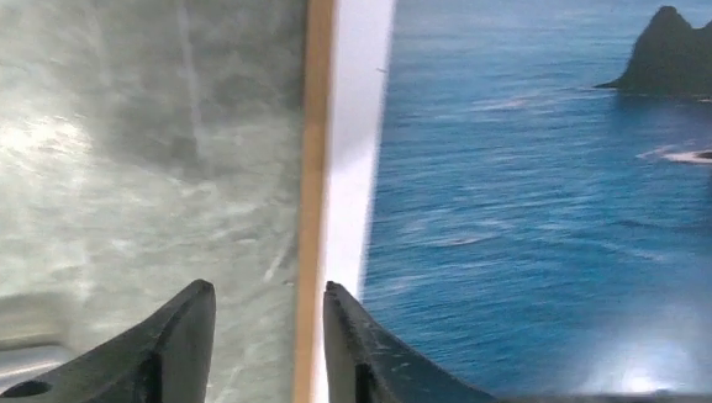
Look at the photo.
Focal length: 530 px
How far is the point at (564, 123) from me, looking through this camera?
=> Its depth is about 20.3 cm.
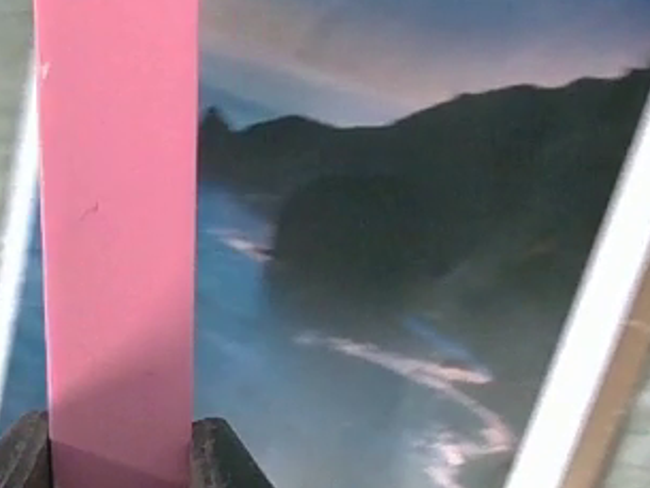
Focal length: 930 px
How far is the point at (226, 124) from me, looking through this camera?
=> Its depth is about 41.0 cm.
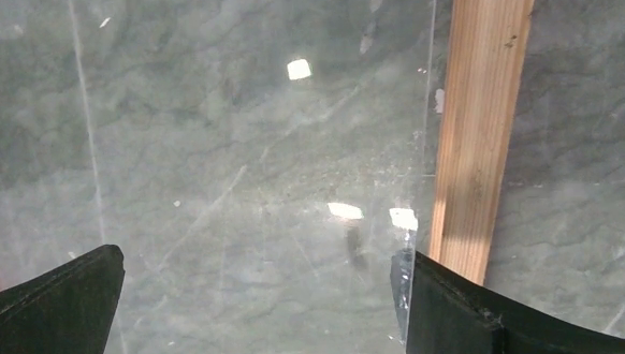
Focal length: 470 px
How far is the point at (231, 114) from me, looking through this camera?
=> Its depth is about 19.0 cm.
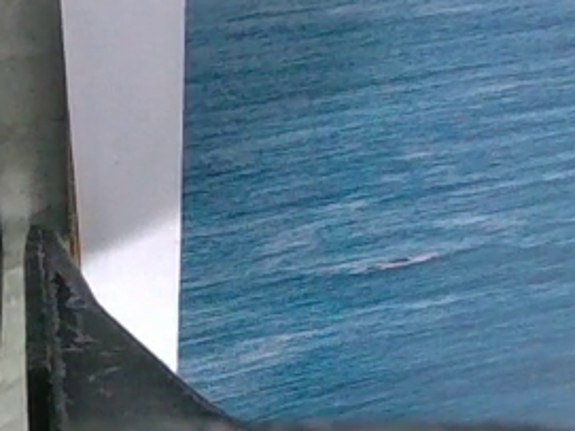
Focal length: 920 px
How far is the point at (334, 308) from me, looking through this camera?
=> Its depth is about 17.9 cm.
